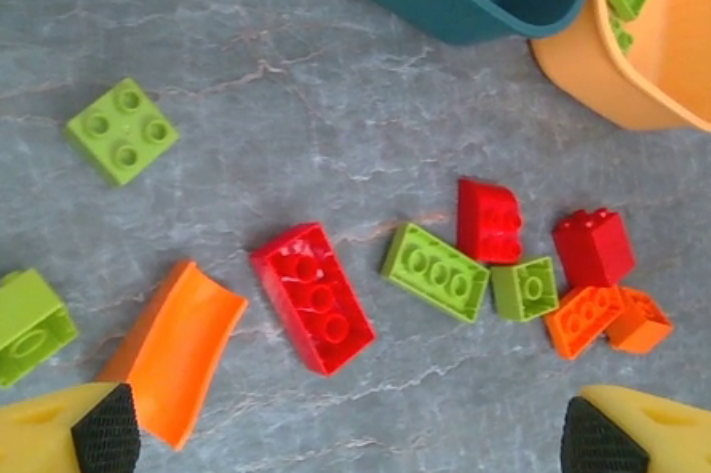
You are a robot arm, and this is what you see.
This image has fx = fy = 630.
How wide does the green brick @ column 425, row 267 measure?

3.2 cm

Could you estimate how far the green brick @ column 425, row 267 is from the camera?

33.3 cm

